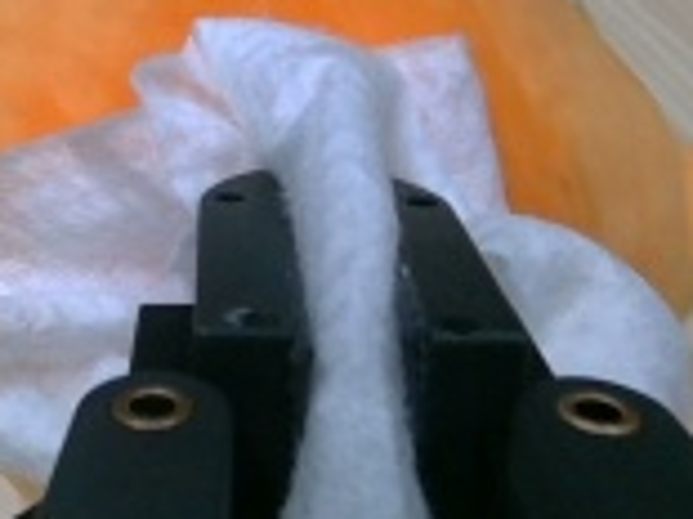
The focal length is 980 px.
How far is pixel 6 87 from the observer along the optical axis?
112 millimetres

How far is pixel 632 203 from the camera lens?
13.3 cm

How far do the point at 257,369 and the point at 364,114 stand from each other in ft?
0.115

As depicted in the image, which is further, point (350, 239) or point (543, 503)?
point (350, 239)

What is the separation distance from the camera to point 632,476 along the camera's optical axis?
64 millimetres

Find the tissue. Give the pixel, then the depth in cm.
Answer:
[55, 225], 9.9 cm

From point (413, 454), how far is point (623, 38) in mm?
224

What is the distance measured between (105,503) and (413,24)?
78 mm

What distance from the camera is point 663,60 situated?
0.273 meters

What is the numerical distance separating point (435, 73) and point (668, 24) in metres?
0.192

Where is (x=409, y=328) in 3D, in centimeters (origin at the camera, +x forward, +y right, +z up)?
(8.3, 0.5, -0.6)

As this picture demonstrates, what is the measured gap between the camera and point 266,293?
78 mm

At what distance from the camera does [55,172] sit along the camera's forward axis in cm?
10.0

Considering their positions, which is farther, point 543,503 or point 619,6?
point 619,6

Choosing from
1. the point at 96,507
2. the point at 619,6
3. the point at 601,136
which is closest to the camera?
the point at 96,507

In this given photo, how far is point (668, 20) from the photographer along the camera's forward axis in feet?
0.936

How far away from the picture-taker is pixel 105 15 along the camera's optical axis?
11.9 centimetres

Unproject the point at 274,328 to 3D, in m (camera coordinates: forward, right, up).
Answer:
(0.073, -0.006, -0.005)
